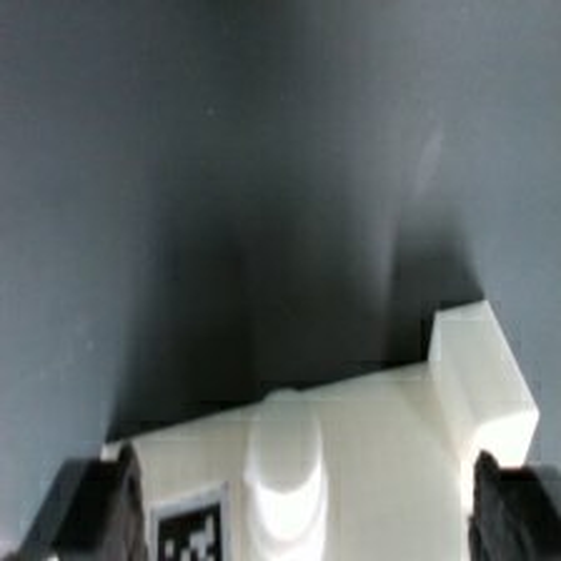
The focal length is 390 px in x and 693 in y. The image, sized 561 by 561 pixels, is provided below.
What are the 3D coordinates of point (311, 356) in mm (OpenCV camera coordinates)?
(10, 17, 143)

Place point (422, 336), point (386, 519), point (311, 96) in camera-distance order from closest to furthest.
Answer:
point (311, 96)
point (386, 519)
point (422, 336)

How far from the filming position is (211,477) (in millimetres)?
135

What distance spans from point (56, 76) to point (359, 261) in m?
0.090

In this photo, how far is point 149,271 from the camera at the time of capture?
0.385 feet

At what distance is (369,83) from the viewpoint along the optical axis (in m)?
0.108

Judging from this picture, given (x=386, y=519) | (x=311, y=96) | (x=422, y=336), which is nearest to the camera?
(x=311, y=96)

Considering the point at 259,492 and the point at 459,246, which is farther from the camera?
the point at 459,246

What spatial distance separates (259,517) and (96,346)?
5.9 centimetres

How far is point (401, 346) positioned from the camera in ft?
0.491

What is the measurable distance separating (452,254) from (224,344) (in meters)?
0.080

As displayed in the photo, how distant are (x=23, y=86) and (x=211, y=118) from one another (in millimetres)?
43

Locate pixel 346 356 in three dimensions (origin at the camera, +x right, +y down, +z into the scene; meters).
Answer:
(0.023, 0.017, 0.147)

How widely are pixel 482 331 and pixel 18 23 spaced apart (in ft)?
0.481

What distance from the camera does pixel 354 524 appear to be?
0.415ft

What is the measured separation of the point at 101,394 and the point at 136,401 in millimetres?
11

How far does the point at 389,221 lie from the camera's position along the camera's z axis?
0.127 m

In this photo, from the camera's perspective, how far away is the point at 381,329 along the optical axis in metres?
0.144

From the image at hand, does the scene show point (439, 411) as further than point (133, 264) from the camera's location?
Yes

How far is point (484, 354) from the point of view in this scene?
13.7 cm

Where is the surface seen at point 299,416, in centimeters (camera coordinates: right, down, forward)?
(0.4, 2.3, 11.2)

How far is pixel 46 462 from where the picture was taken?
0.456ft

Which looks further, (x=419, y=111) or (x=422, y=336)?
(x=422, y=336)
